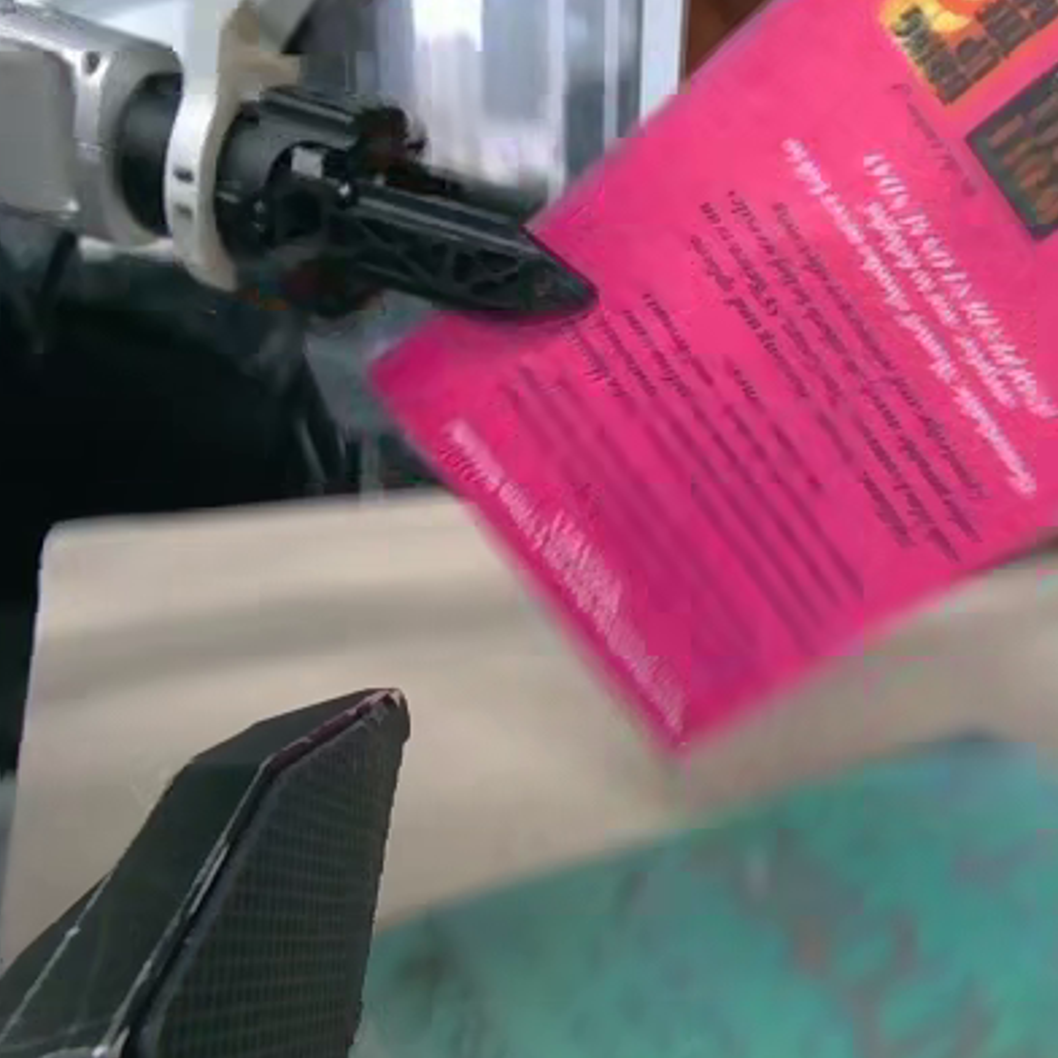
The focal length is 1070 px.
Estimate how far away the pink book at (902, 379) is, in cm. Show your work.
True size ≈ 15.0 cm
Edge pixels: (705, 72), (1013, 551)
Size in the image = sqrt((1013 - 705)^2 + (551 - 72)^2) = 569 px
Depth = focal length * true size / size in the image = 1070 * 15.0 / 569 = 28.2 cm
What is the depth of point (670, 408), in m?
0.300
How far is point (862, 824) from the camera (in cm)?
35.2
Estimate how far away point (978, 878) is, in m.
0.326
